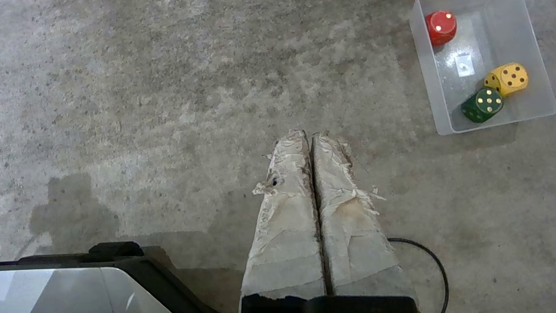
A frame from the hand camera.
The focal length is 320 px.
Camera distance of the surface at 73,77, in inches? Approx. 27.5 in
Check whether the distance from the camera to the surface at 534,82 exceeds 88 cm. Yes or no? No
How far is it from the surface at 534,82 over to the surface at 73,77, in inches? Approx. 35.6 in
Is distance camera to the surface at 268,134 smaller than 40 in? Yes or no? Yes
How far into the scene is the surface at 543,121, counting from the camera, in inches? Approx. 23.7 in
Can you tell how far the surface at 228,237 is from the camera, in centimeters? Approx. 62.2 cm
